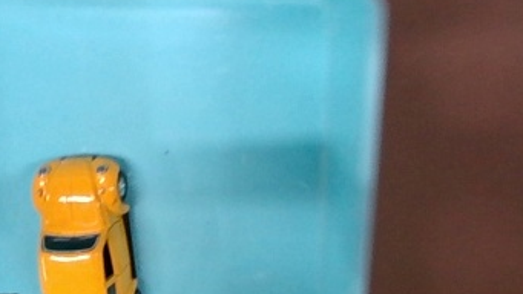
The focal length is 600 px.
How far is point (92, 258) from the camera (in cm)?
29.5
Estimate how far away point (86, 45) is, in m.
0.314
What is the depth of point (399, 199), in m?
0.315
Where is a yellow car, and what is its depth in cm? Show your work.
Position in the image: (88, 277)
Edges: (38, 256), (131, 244)
Size in pixels = √((131 − 38)² + (256 − 244)²) = 94 px
Actual size ≈ 4.8 cm
Distance = focal length × actual size ÷ size in pixels = 600 × 4.8 ÷ 94 = 30.6 cm
